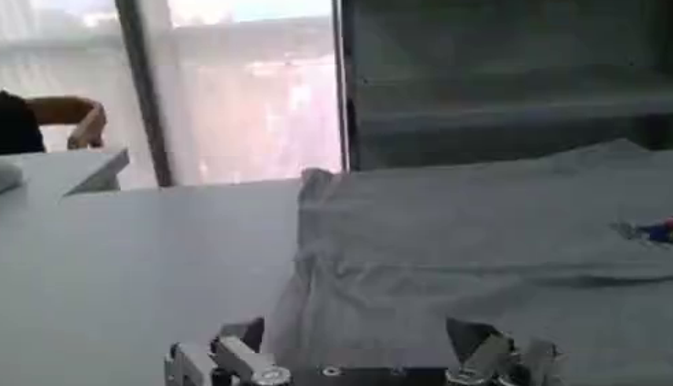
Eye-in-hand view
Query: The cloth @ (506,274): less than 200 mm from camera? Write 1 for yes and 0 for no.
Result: 0
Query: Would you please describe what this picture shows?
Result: A robot gripper is in front of a white table partly covered by a wrinkled grey cloth, with a bright window behind it and a small blue and red object at the right edge.
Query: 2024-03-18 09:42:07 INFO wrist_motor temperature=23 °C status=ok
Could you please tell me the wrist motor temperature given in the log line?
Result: 23 °C
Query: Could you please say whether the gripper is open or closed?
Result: It is open.
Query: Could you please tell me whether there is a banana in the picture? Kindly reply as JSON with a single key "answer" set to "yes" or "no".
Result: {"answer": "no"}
